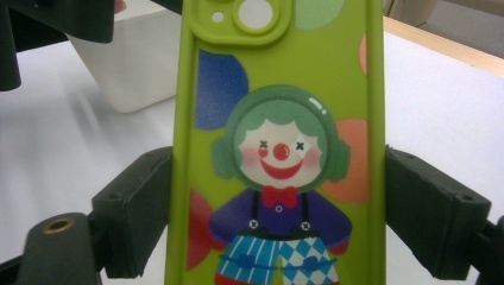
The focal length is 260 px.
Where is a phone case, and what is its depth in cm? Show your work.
Position in the image: (277, 204)
Opposite edges: (174, 142), (383, 142)
Apparent size = 383 − 174 = 209 px
Real size ≈ 6.7 cm
Distance = focal length × real size / apparent size = 260 × 6.7 / 209 = 8.3 cm
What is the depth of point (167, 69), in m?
0.258
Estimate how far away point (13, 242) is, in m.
0.183
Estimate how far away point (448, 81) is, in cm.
29.8
